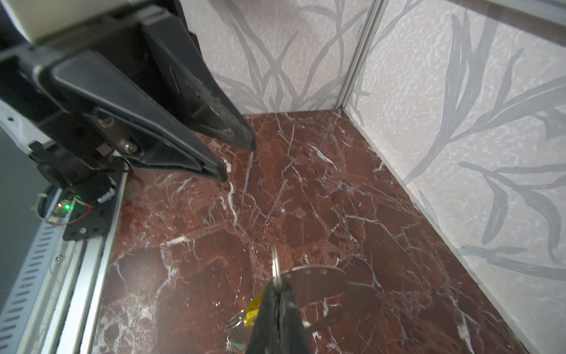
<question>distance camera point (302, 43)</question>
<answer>Roughly 25.0 inches from the viewpoint.</answer>
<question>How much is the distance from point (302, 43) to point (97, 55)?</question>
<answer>approx 26.3 inches</answer>
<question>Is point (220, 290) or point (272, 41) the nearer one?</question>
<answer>Should be point (220, 290).</answer>
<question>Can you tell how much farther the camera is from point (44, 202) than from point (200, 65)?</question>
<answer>Roughly 12.1 inches.</answer>
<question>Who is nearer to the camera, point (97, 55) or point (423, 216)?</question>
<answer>Point (97, 55) is in front.</answer>
